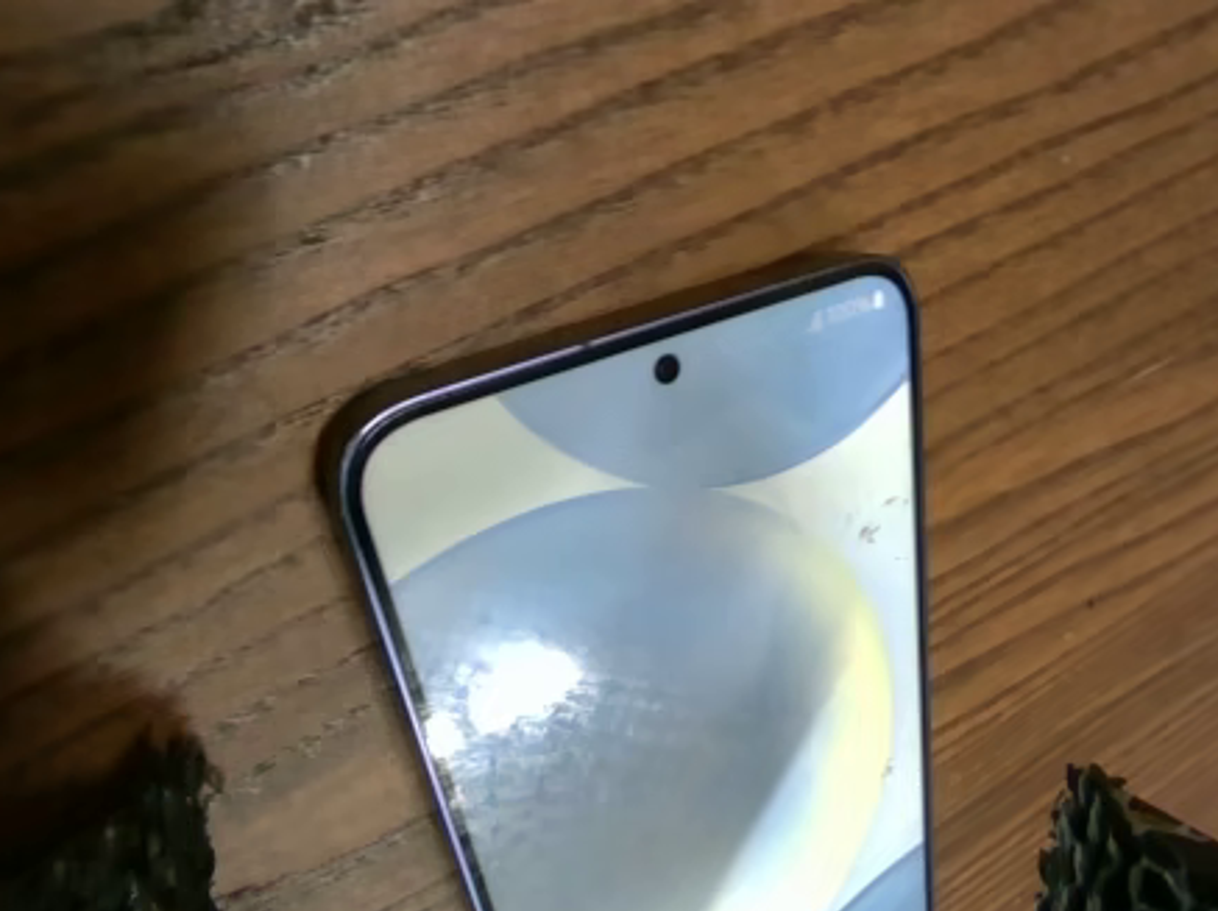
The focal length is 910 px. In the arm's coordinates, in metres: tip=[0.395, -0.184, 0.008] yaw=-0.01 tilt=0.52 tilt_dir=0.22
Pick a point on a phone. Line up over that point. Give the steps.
Phone: pixel (628, 505)
Where the gripper would land: (559, 741)
Offset right in the image ≈ 0.009 m
Offset up in the image ≈ 0.029 m
Image right, in the arm's axes = (cos(yaw), sin(yaw)) = (cos(-0.01), sin(-0.01)) = (1.000, -0.010)
Image up, in the arm's axes = (-sin(yaw), cos(yaw)) = (0.010, 1.000)
Move = offset right × image right + offset up × image up = 0.009 × (1.000, -0.010) + 0.029 × (0.010, 1.000) = (0.009, 0.029) m
Goal = tip + move = (0.395, -0.184) + (0.009, 0.029) = (0.404, -0.155) m
Distance to move = √(0.009² + 0.029²) = 0.030 m
Lined up before the move (within 0.02 m)? 0.030 ≥ 0.02, so no
